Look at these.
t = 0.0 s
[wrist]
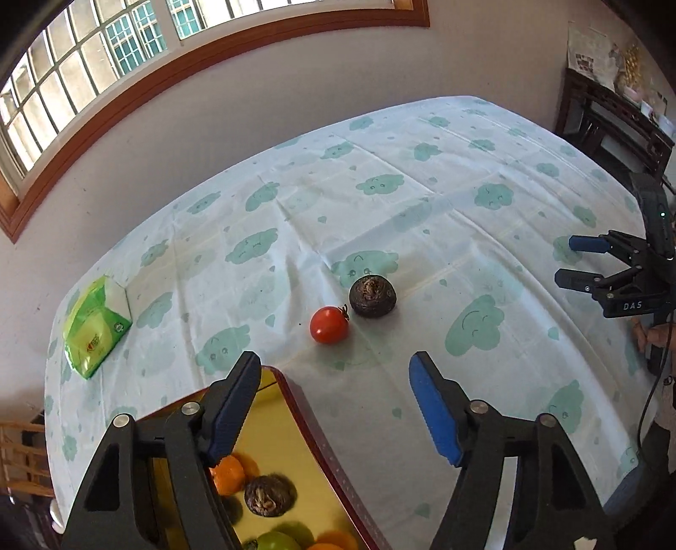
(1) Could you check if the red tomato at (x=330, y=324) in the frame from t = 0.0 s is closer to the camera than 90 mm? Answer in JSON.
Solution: {"result": false}
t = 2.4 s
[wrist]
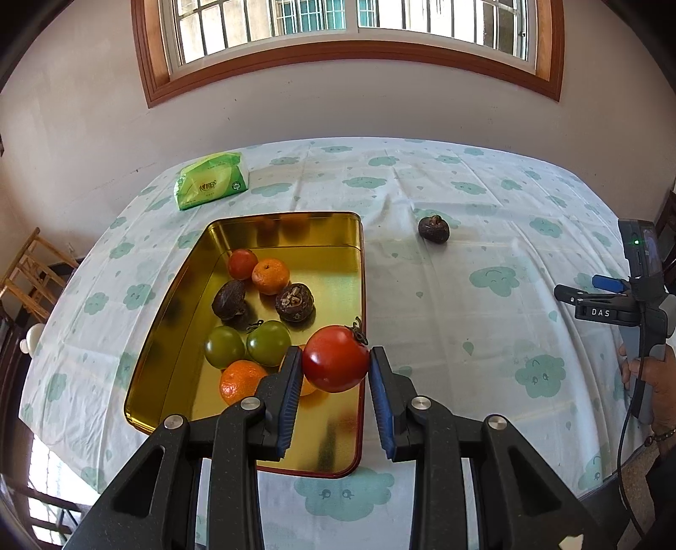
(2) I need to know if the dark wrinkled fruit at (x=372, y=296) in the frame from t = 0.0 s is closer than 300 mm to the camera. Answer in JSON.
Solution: {"result": true}
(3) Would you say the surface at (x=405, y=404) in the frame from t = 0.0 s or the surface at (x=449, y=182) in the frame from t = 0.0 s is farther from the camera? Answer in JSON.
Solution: {"result": "surface at (x=449, y=182) in the frame from t = 0.0 s"}
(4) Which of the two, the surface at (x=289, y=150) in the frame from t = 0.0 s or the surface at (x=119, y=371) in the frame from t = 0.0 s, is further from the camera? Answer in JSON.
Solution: {"result": "surface at (x=289, y=150) in the frame from t = 0.0 s"}
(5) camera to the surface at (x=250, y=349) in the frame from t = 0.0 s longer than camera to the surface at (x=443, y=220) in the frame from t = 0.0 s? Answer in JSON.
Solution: {"result": false}
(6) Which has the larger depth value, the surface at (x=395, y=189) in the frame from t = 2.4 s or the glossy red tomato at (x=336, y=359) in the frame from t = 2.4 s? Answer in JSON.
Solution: {"result": "surface at (x=395, y=189) in the frame from t = 2.4 s"}
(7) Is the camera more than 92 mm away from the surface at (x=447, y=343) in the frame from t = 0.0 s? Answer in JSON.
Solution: {"result": true}
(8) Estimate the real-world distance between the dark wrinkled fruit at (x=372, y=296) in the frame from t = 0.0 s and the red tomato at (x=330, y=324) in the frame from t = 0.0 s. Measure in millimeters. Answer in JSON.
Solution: {"result_mm": 41}
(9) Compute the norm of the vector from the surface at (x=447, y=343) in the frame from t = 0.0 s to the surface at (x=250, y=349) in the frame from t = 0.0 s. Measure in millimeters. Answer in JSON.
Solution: {"result_mm": 176}
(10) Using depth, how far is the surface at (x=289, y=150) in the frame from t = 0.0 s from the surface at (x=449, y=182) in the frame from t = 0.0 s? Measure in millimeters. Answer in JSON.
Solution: {"result_mm": 295}
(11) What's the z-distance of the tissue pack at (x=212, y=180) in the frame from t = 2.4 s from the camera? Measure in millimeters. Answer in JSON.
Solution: {"result_mm": 386}
